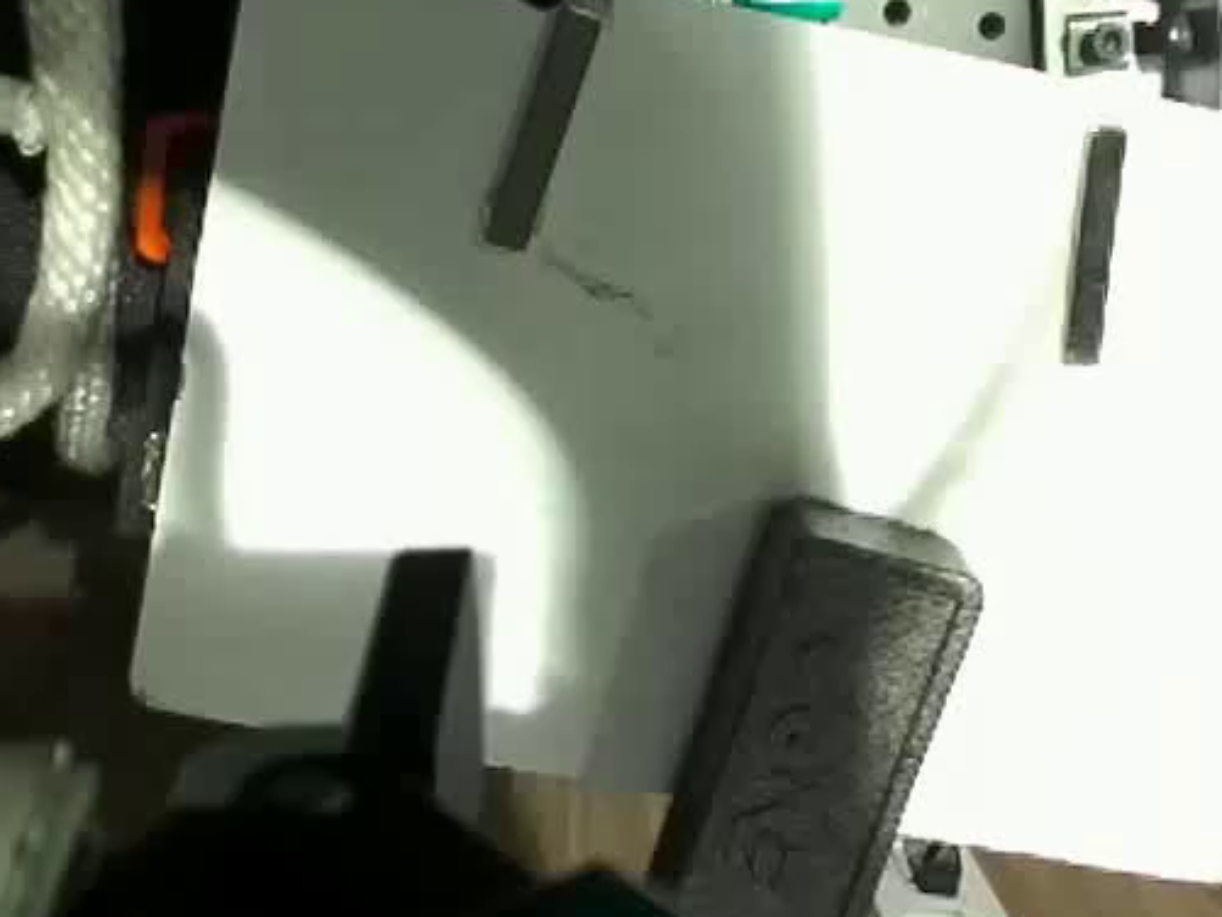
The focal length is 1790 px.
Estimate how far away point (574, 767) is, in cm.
46.2
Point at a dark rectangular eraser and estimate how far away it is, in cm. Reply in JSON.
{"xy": [854, 613], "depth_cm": 43.1}
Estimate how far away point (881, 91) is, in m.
0.42
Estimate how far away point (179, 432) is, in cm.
43.3
